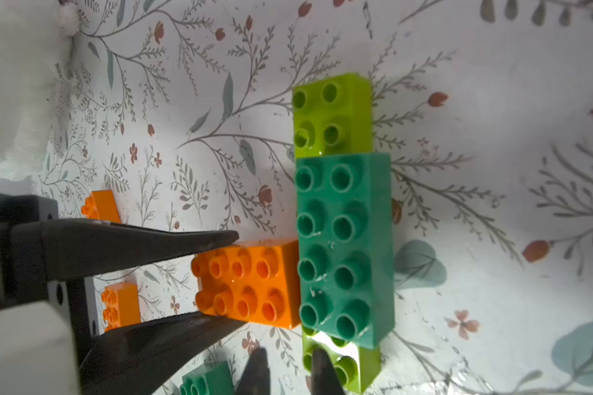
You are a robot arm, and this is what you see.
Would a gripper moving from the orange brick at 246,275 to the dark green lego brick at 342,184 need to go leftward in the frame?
no
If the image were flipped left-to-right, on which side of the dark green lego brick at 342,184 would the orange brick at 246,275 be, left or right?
right
